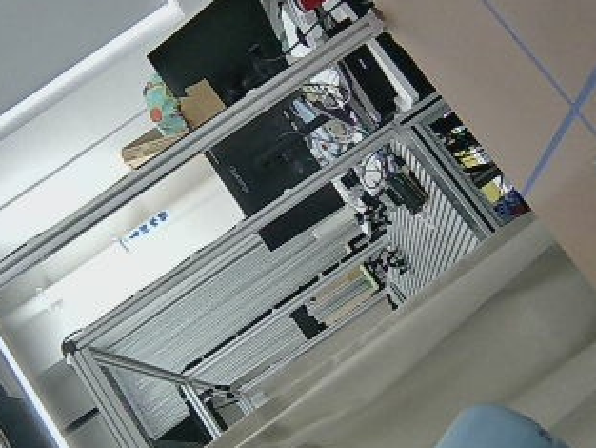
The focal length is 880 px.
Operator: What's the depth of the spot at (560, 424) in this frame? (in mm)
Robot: 1899
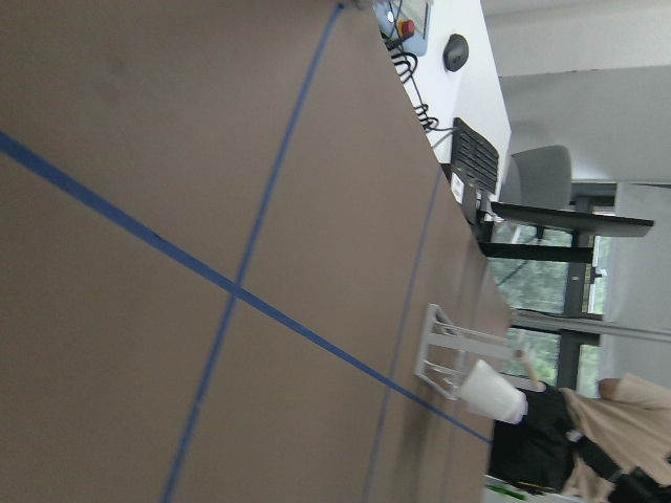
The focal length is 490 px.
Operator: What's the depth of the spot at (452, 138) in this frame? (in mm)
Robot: 1245
